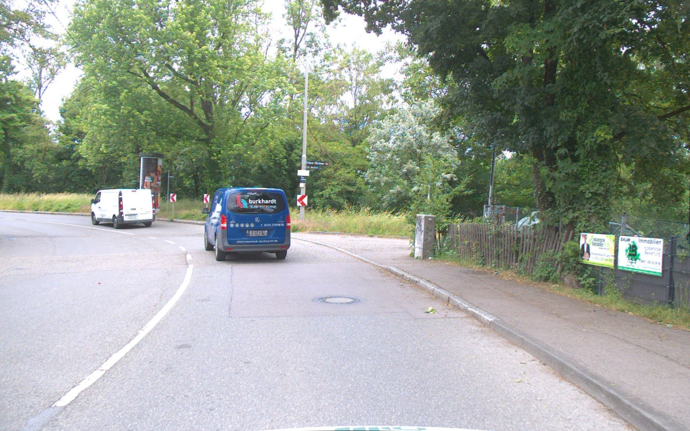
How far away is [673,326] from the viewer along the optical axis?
6.73 metres

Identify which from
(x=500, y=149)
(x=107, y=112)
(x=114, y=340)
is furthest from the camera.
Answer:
(x=107, y=112)

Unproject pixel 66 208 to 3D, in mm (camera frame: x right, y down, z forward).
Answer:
(-21725, -240, 44340)

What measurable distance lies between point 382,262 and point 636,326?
25.9 feet

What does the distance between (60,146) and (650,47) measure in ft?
211

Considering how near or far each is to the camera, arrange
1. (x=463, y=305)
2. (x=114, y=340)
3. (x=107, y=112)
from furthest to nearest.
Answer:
(x=107, y=112), (x=463, y=305), (x=114, y=340)

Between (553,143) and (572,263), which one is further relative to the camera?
(553,143)

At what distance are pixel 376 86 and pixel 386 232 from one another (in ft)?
52.2

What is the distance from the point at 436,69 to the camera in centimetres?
1303

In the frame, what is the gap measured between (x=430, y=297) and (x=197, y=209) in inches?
1117

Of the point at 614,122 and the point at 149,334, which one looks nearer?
the point at 149,334

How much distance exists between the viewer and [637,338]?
6.02 m

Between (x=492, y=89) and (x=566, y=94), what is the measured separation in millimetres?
1733

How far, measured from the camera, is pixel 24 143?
55.9 m

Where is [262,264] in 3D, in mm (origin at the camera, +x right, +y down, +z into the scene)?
(-2159, 1219, 14164)

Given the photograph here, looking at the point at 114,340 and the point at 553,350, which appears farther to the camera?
the point at 114,340

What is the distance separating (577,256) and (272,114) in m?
25.7

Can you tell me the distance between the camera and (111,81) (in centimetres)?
3368

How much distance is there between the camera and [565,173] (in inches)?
412

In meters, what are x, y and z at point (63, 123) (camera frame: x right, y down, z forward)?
(-31.32, -9.21, 63.22)

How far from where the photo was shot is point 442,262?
529 inches

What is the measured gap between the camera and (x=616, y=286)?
8987 millimetres

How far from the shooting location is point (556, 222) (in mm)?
10651
